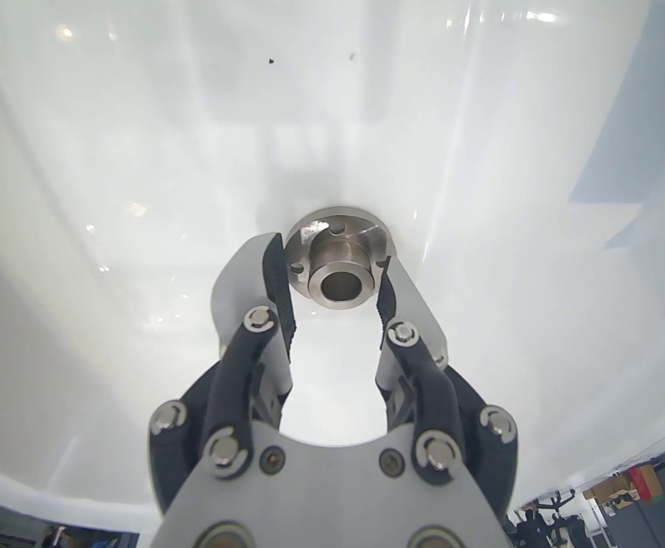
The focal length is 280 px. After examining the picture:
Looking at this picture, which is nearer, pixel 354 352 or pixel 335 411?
pixel 354 352

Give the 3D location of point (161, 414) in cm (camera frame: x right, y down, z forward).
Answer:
(-4.4, 3.6, 7.1)

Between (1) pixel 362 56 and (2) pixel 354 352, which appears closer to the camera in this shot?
(1) pixel 362 56

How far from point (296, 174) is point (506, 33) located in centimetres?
8.9

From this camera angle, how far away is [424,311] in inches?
4.05

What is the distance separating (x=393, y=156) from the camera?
4.46 inches

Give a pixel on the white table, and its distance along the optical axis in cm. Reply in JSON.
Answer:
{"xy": [139, 125], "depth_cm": 10.1}

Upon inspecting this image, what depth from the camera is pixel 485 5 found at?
8.2 cm

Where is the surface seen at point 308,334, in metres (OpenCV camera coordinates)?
(-0.015, 0.039, 0.184)

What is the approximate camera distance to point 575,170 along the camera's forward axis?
0.119 m

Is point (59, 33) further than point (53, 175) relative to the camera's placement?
No

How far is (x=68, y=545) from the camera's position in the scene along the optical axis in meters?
2.657

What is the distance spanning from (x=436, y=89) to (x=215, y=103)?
0.080 meters

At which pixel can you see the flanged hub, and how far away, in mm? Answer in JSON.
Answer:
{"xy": [338, 263], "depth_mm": 121}

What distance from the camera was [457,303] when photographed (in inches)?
6.76

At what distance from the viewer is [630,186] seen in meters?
0.125

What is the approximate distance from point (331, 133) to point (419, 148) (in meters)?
0.036

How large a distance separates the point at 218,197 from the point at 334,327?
104mm

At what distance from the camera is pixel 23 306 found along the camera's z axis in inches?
6.29
